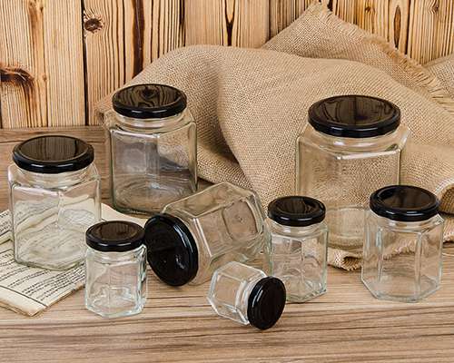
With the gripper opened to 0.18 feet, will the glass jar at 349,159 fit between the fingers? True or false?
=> False.
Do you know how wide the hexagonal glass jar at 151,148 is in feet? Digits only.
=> 0.3
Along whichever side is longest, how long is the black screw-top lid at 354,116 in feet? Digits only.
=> 0.3
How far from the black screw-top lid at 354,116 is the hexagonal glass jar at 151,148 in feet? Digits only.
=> 0.7
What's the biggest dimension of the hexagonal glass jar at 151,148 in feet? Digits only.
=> 0.4
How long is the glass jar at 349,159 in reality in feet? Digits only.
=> 0.5
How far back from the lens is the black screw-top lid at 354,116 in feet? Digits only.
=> 4.8
